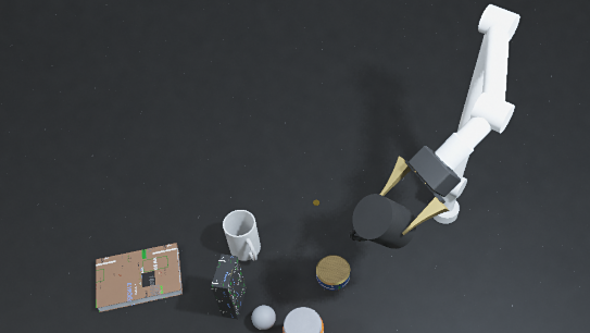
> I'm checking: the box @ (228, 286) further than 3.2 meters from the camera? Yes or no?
no
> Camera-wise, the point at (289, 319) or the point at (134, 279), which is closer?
the point at (289, 319)
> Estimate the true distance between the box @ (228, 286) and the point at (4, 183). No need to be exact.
0.8 meters
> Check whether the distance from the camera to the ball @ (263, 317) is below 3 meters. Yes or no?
yes
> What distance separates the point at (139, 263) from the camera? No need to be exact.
1.5 meters
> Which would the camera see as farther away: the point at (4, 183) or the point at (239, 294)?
the point at (4, 183)
